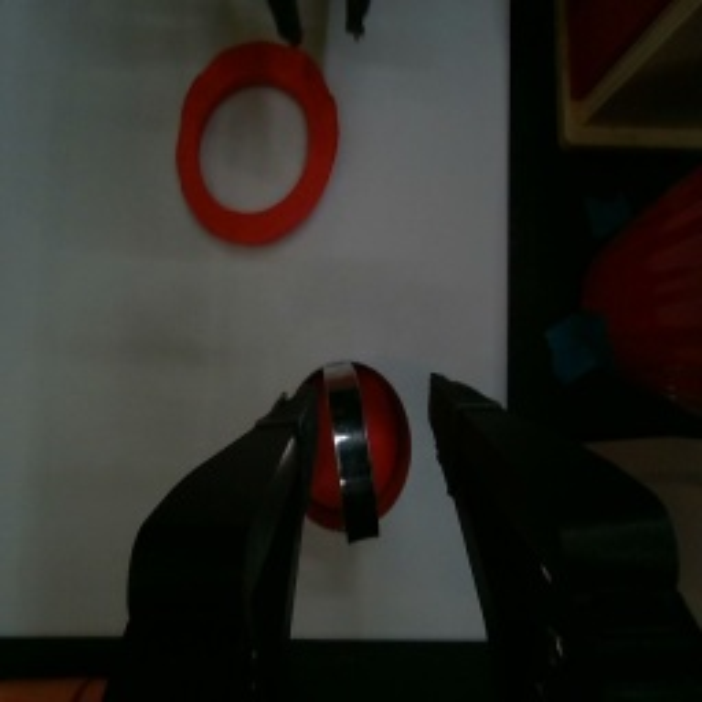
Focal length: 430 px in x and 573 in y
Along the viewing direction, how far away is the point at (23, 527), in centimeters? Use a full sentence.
The point at (23, 527) appears at a camera distance of 18.7 centimeters.
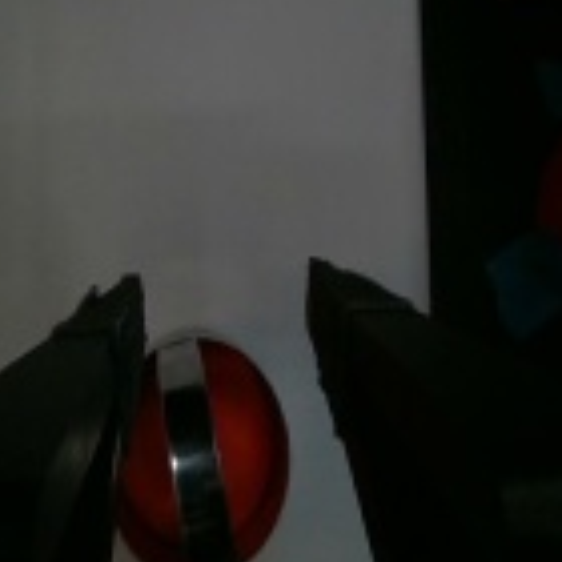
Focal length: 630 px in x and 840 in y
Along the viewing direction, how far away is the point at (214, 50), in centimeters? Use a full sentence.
The point at (214, 50) appears at a camera distance of 20.4 centimeters.
